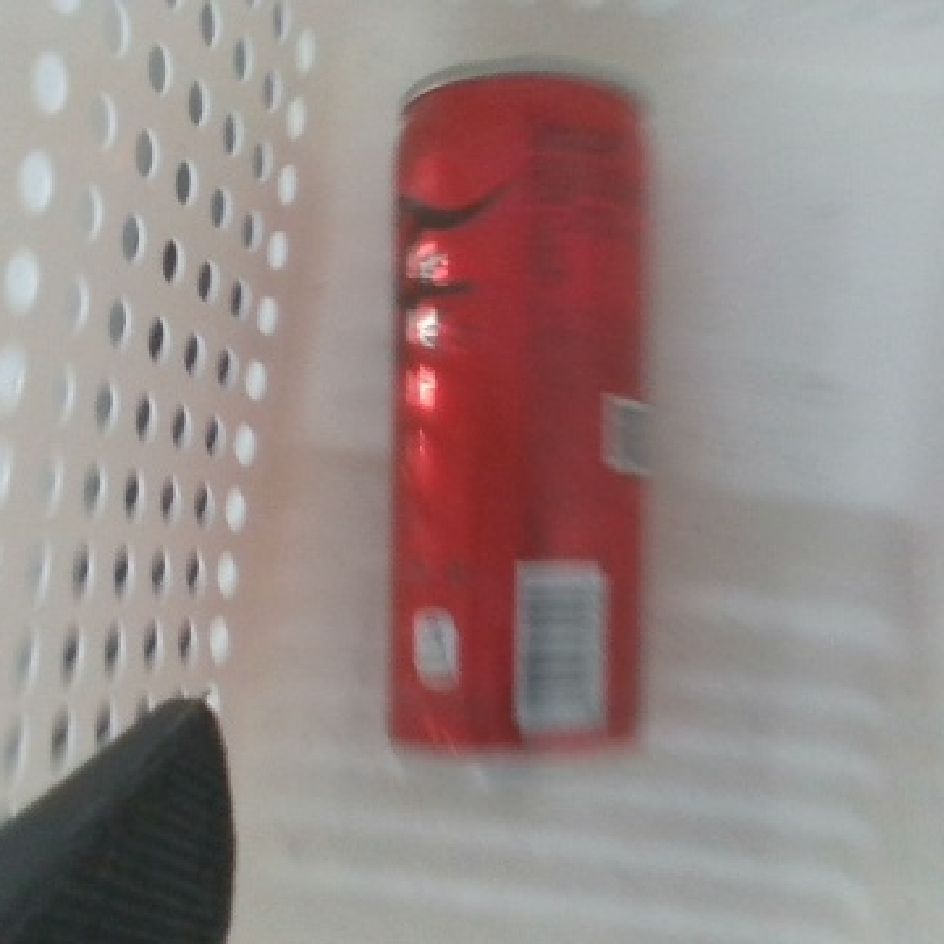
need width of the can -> 2 inches
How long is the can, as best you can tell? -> 5 inches
